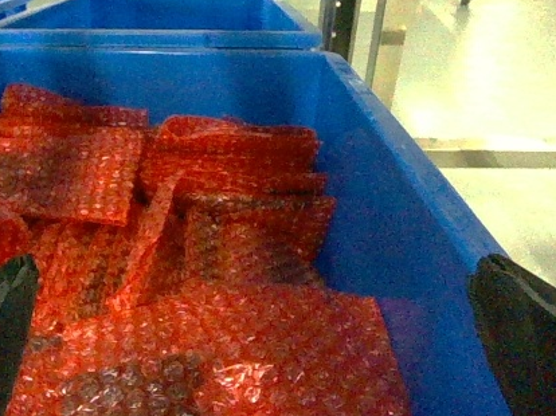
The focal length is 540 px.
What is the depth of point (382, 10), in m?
0.762
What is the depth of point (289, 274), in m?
0.382
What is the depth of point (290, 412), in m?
0.209
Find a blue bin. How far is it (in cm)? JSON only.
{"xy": [120, 11], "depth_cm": 95.6}
